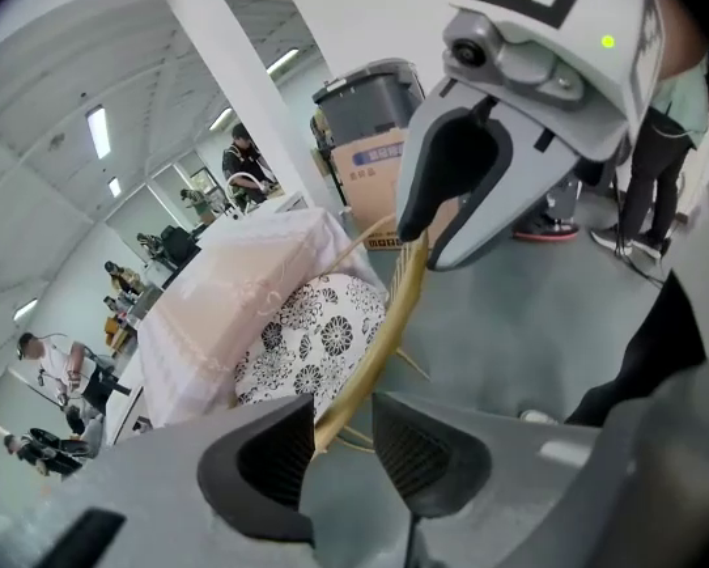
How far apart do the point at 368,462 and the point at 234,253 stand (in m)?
0.857

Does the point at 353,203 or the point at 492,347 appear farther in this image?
the point at 353,203

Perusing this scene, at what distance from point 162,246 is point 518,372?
15.498 feet

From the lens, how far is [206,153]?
4.000 m

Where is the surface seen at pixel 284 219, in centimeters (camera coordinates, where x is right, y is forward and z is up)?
(-20.2, 54.5, 19.1)

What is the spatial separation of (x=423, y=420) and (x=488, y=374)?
0.817 metres

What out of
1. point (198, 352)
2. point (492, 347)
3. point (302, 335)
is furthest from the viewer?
point (492, 347)

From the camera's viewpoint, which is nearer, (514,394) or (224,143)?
(514,394)

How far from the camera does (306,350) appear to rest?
0.442 metres

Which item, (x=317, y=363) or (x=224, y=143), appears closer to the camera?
(x=317, y=363)

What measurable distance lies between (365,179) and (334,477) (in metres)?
1.416

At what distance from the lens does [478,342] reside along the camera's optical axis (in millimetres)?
739

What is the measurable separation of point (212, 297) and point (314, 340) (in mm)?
267

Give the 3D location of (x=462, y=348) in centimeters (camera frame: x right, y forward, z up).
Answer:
(45.3, 74.5, -26.4)

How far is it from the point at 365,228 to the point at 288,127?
0.878 meters

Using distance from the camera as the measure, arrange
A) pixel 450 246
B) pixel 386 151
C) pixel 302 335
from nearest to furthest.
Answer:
pixel 450 246 < pixel 302 335 < pixel 386 151

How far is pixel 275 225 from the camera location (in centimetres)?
54.0

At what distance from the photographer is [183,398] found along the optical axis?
0.792ft

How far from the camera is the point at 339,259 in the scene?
1.743ft

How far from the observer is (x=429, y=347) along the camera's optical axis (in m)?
0.803

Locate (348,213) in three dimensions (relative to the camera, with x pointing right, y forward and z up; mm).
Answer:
(-54, 1887, 686)

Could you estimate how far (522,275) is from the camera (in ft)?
2.806

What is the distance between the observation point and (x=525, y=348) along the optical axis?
25.23 inches
